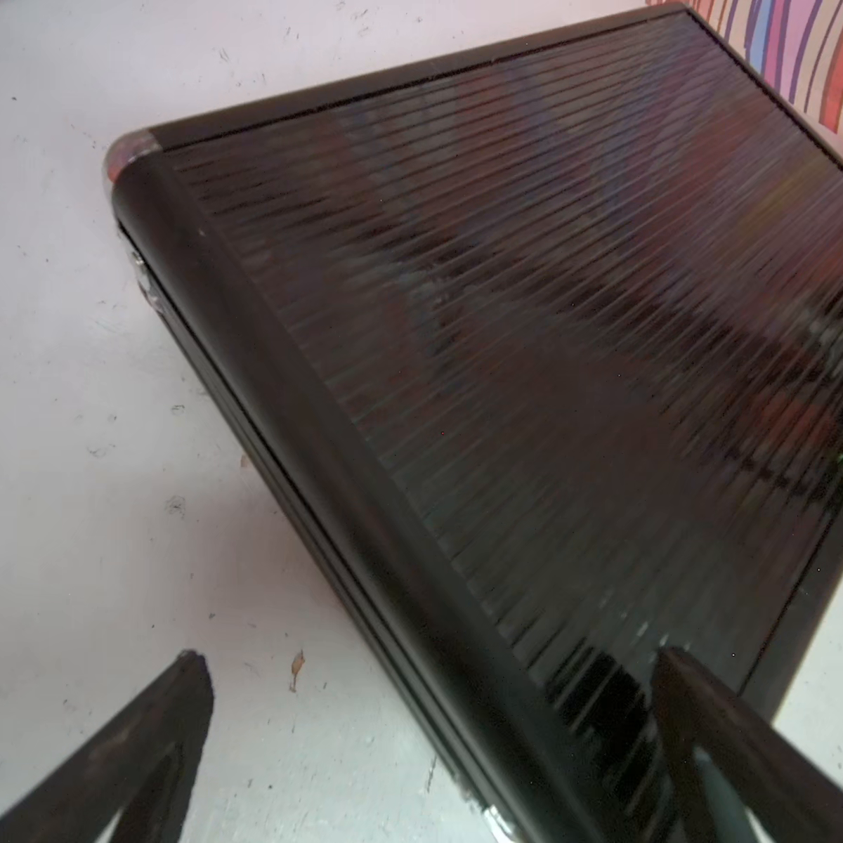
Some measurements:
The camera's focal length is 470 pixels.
I need to center on the black case seen at x=549, y=367. Shift left or right?
right
In the wrist camera's image, what's the vertical gap between the black case seen at x=549, y=367 and the gripper's pointing direction, in cm?
up: 4.1
How far forward of the tool tip is the black case seen at x=549, y=367, along the tool axis, in cm?
5.8
